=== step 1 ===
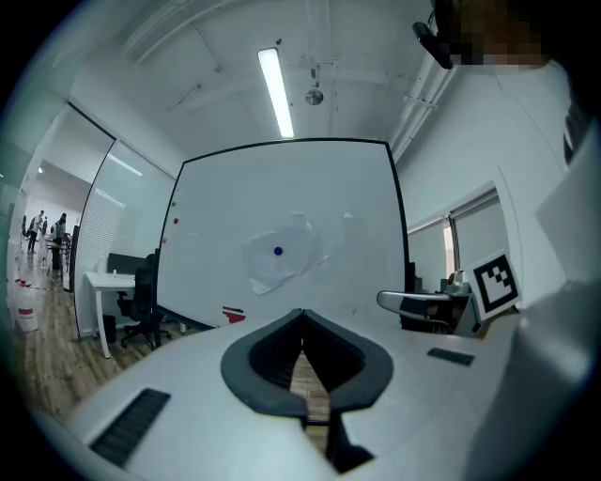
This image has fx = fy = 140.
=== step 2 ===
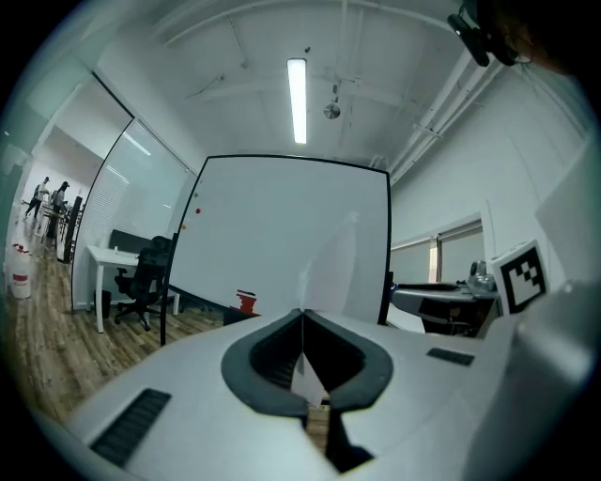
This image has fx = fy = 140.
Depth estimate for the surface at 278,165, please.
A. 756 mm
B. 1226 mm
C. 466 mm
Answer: A.
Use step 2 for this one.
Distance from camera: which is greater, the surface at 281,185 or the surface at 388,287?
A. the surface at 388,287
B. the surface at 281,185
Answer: B.
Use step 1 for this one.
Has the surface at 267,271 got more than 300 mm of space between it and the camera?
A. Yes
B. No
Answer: A.
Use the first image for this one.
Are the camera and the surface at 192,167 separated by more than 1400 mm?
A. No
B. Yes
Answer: A.
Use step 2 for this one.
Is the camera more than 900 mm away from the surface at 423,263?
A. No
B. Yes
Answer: B.
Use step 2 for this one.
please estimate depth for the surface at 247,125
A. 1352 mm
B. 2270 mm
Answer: B.
